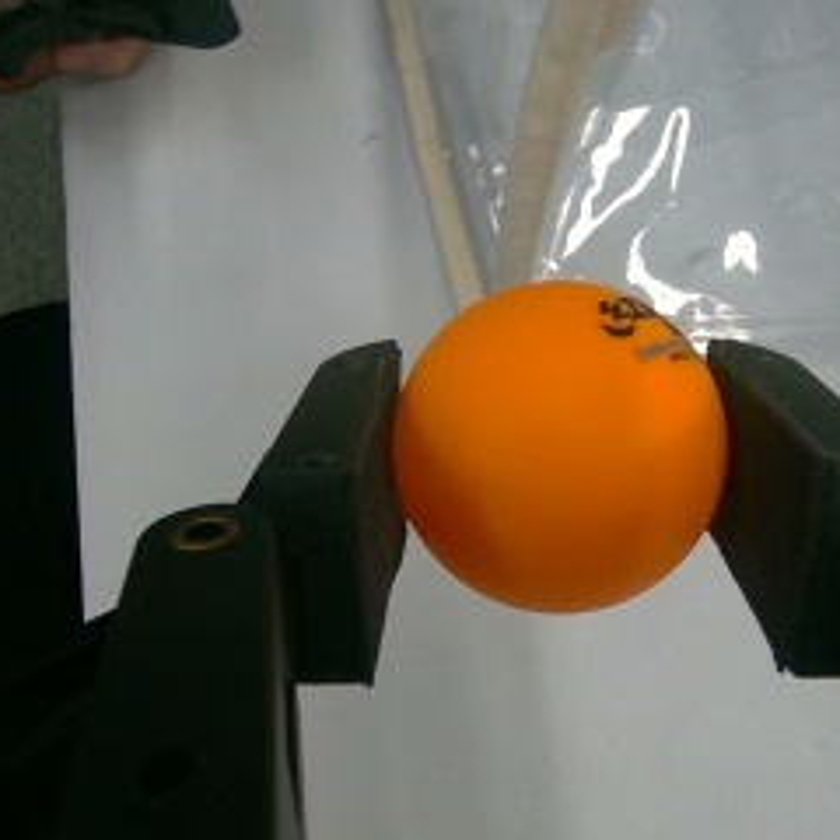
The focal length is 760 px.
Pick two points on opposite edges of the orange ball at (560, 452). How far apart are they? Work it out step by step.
True span ~ 4.3 cm
Opposite edges: (560, 281), (560, 610)
Span in the image = 610 - 281 = 329 px
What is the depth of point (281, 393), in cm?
28.7
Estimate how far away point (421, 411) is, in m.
0.097
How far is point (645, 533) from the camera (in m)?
0.091
